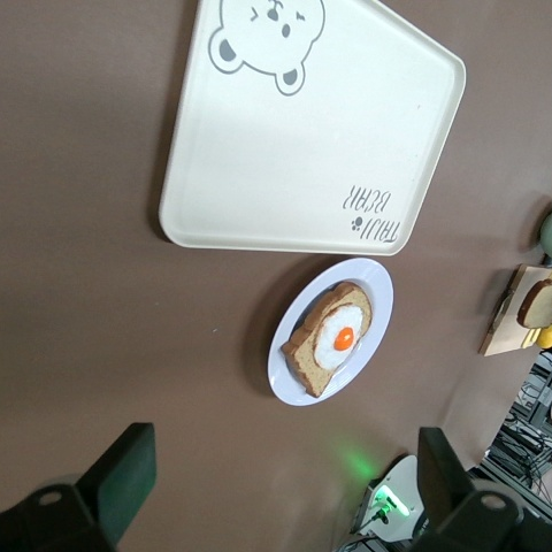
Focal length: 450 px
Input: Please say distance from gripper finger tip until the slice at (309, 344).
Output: The straight-line distance between the gripper tips and the slice at (309, 344) is 376 millimetres.
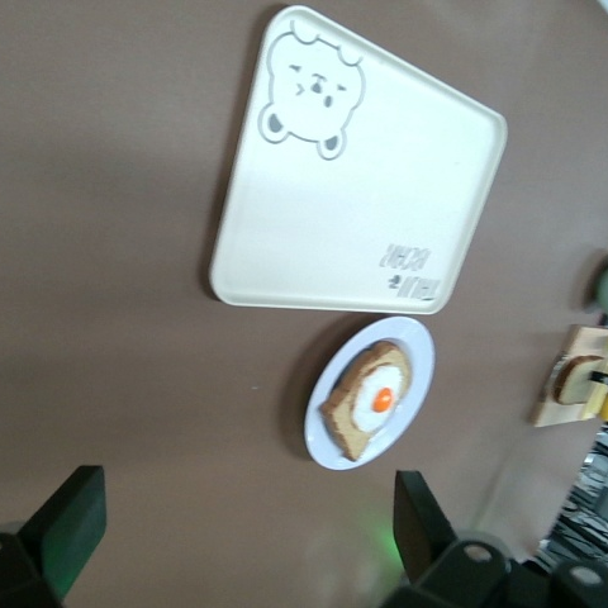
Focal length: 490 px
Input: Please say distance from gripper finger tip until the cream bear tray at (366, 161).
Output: The straight-line distance between the gripper tips and the cream bear tray is 427 millimetres.
